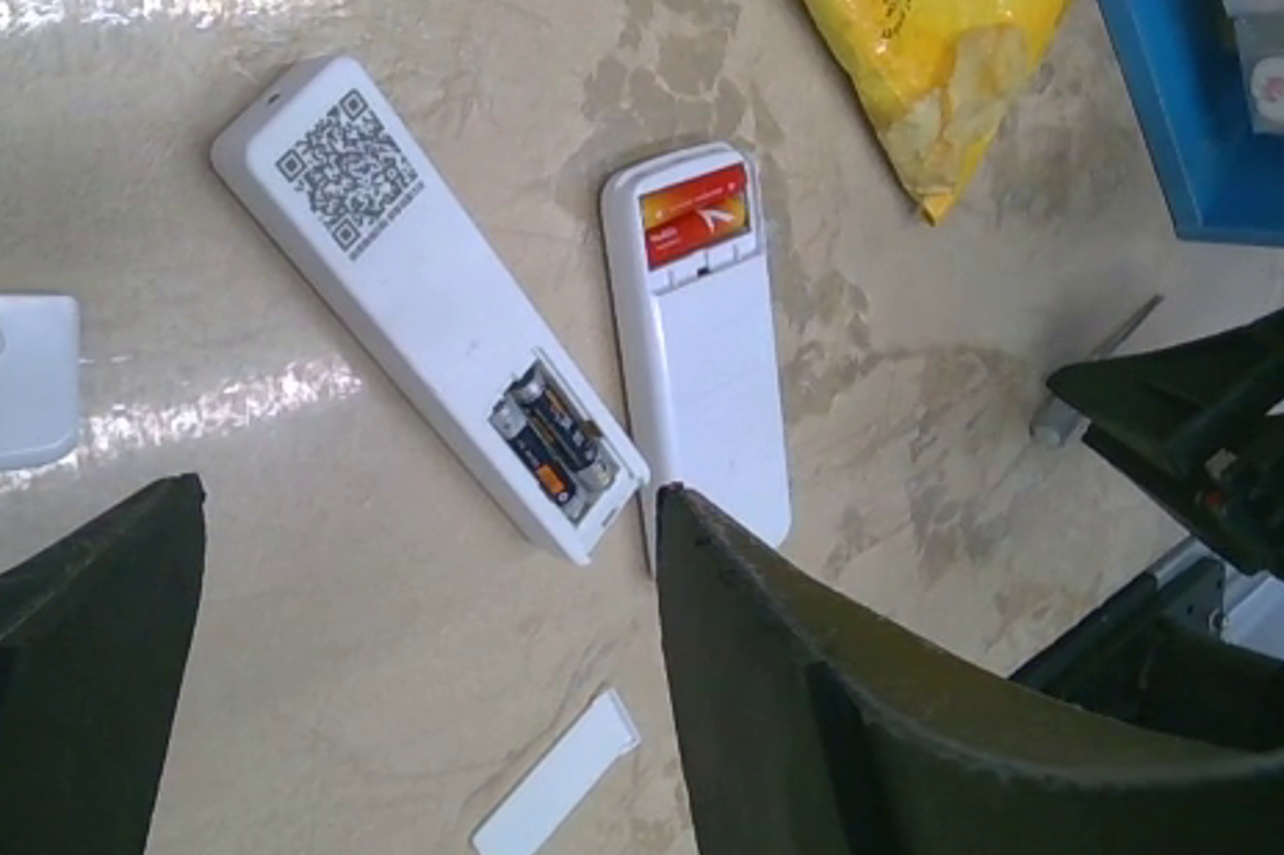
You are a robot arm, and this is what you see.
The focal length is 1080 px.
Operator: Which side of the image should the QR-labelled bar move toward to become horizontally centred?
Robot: Right
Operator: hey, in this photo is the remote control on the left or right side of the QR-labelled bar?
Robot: Right
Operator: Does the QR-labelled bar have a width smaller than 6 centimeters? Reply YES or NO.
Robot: YES
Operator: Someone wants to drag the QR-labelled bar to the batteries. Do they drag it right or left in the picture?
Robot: Right
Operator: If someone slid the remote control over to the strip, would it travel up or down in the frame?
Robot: Down
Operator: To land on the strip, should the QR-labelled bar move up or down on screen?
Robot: Down
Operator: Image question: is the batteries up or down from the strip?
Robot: Up
